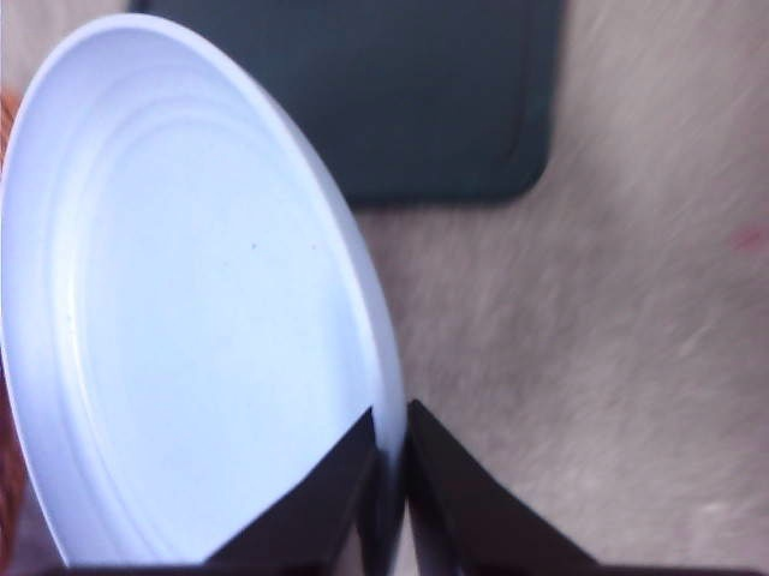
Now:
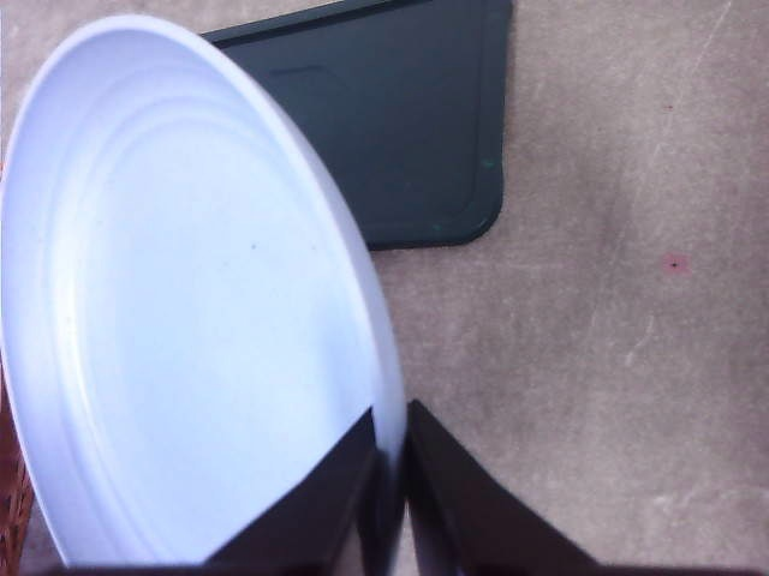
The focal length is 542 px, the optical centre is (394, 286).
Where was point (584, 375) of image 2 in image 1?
[633, 363]
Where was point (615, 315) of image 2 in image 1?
[674, 296]
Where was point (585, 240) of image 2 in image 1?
[644, 207]
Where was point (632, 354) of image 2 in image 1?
[691, 343]
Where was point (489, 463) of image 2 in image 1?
[519, 454]
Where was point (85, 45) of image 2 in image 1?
moved
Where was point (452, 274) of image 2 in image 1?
[485, 240]
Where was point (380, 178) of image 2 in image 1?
[405, 124]
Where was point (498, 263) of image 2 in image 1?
[538, 230]
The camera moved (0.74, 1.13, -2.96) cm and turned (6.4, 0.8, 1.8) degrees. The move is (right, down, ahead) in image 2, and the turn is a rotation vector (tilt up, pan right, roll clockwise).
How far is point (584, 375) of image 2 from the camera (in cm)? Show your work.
Same point in image 1: (633, 363)
Lens distortion: small
Corrected for the turn = (633, 363) rotated by (-6.4, -0.8, -1.8) degrees = (632, 418)
Disparity in x = 632 − 584 = 48 px
Pixels from centre = 632 − 394 = 238 px
Depth = (focal length × move right − pixels from centre × move ahead) / disparity = (542 × 0.74 − 238 × (-2.96)) / 48 = (401.08 − (-704.48)) / 48 = 1105.56 / 48 = 23.0 cm
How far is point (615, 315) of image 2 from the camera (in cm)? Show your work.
Same point in image 1: (674, 296)
Lens distortion: small
Corrected for the turn = (674, 296) rotated by (-6.4, -0.8, -1.8) degrees = (668, 348)
Disparity in x = 668 − 615 = 53 px
Pixels from centre = 668 − 394 = 274 px
Depth = (focal length × move right − pixels from centre × move ahead) / disparity = (542 × 0.74 − 274 × (-2.96)) / 53 = (401.08 − (-811.04)) / 53 = 1212.12 / 53 = 22.9 cm
